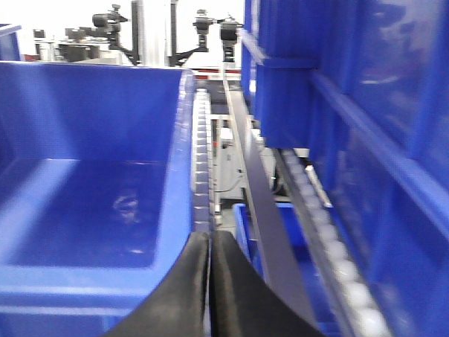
Question: For alignment with the blue bin seen at (82, 217), is a rightward move of the end effector required? True or false?
Answer: False.

Question: From where this photo was taken, how far away is the blue bin seen at (82, 217)? Round it. Say it as you would aloud.
Answer: Fifty-two centimetres.

